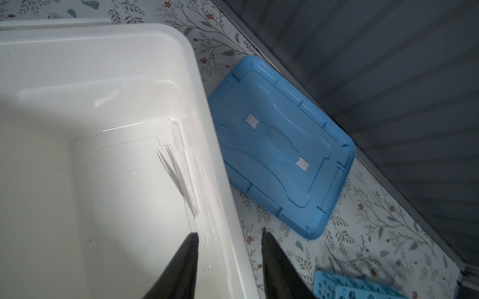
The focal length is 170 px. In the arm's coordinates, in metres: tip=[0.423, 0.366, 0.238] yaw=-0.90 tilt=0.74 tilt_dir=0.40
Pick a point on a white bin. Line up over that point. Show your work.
White bin: at (102, 92)
Spot straight below the gripper: (200, 206)
Offset right in the image: about -0.137 m
Offset up in the image: about 0.142 m
Image right, in the arm's axes = (cos(yaw), sin(yaw)) = (cos(-0.90), sin(-0.90)) = (0.622, -0.783)
Image up, in the arm's axes = (-sin(yaw), cos(yaw)) = (0.783, 0.622)
Move = offset right * image right + offset up * image up = -0.137 * (0.622, -0.783) + 0.142 * (0.783, 0.622) = (0.026, 0.196) m
Goal = tip + move = (0.423, 0.366) + (0.026, 0.196) = (0.449, 0.562) m
Distance to move = sqrt(0.026^2 + 0.196^2) = 0.198 m
Already lined up (within 0.02 m)? 0.198 >= 0.02, so no
